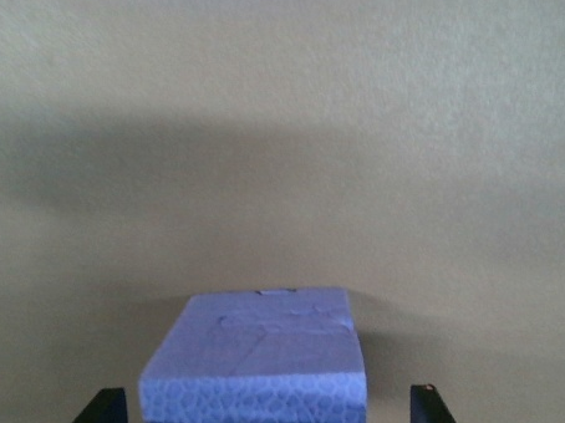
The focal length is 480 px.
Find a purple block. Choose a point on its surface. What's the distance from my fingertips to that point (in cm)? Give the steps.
Where the fingertips would meet: pixel (269, 392), depth: about 16.4 cm
Purple block: pixel (253, 388), depth: about 12.5 cm
Forward = object depth - fingertip depth = 12.5 - 16.4 = -3.9 cm
Right of the fingertips: about -0.2 cm
Down from the fingertips: about -1.5 cm
Distance = sqrt(forward^2 + right^2 + down^2) = sqrt((-3.9)^2 + (-0.2)^2 + (-1.5)^2) = 4.2 cm
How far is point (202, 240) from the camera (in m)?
0.18
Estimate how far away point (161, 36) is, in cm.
16.5
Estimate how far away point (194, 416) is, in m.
0.13
